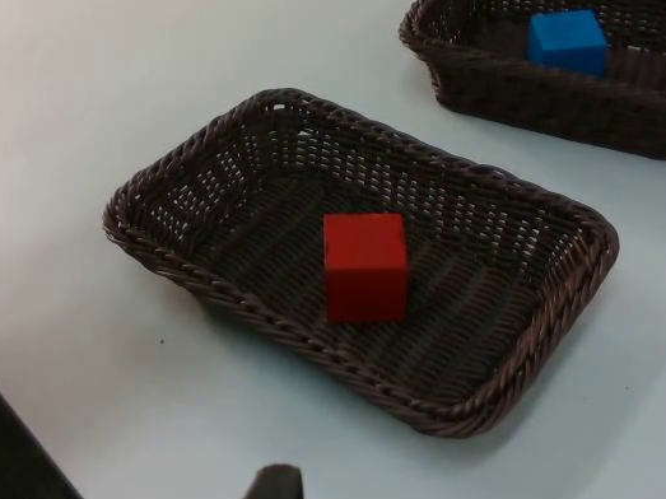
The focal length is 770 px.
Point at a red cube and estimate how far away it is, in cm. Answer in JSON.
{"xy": [366, 245], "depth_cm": 47.3}
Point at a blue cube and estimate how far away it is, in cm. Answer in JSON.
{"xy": [566, 41], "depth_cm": 60.7}
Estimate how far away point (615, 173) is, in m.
0.606
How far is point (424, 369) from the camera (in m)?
0.471
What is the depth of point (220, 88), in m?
0.705
